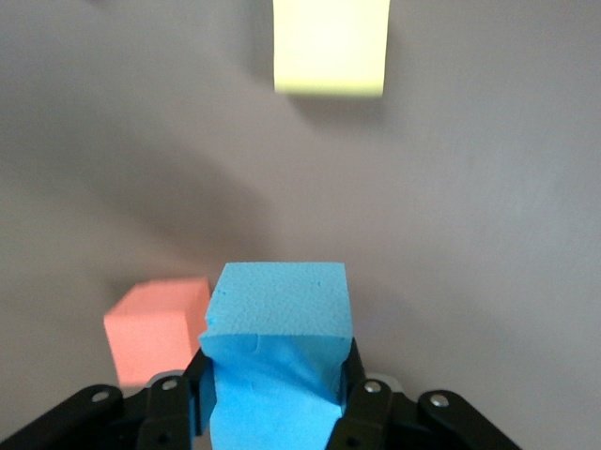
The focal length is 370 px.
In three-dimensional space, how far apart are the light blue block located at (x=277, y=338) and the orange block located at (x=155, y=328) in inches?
6.8
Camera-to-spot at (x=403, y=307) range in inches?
12.4
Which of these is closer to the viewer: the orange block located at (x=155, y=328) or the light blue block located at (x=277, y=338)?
light blue block
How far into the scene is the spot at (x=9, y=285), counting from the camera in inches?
12.7
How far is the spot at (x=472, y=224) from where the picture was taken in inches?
11.4
